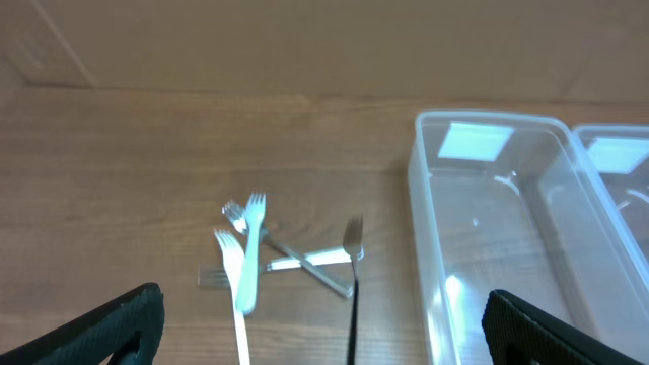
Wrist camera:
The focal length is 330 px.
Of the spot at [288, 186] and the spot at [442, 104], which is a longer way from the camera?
the spot at [442, 104]
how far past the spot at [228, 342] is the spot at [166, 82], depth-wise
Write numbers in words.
twenty-two centimetres
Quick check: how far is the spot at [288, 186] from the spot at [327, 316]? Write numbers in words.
eighteen centimetres
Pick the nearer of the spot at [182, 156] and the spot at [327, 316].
the spot at [327, 316]
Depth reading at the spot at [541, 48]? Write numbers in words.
fifty centimetres
